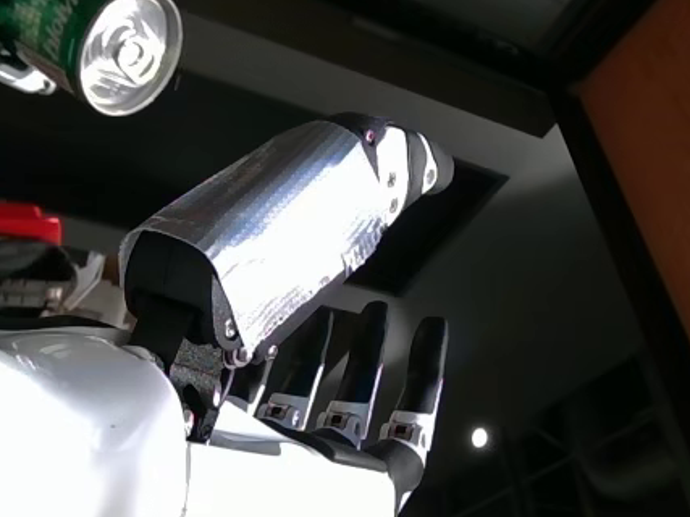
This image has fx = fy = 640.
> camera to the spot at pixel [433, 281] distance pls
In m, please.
3.372
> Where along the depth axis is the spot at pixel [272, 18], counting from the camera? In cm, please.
229.5
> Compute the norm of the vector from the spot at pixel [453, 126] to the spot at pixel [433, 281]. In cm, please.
104.2
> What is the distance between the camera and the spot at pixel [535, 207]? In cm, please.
291.8
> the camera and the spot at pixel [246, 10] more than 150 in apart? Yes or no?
No
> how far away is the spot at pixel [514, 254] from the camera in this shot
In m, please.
3.192
